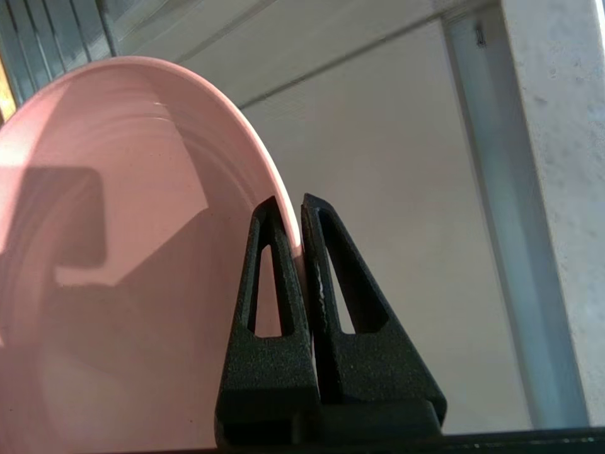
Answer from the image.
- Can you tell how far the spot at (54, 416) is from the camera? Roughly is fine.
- The camera is 0.19 meters from the spot at (54, 416).
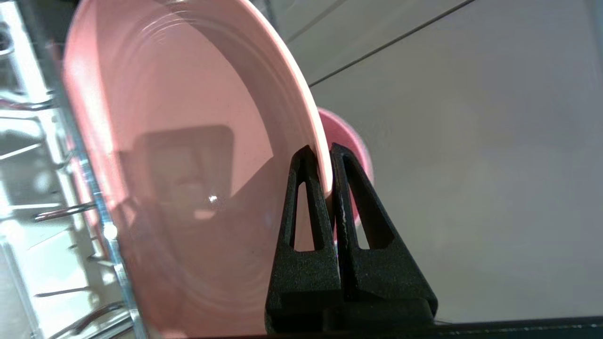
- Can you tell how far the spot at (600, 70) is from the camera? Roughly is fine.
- The camera is 0.22 meters from the spot at (600, 70).
